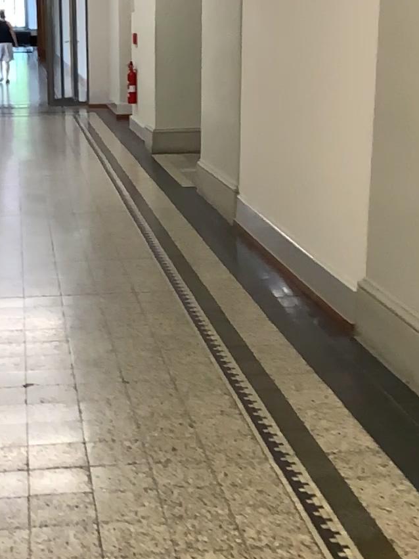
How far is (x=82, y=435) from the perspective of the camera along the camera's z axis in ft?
12.2

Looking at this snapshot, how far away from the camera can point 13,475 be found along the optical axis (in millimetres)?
3369

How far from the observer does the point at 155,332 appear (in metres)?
4.89

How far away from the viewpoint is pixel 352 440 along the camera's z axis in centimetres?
371
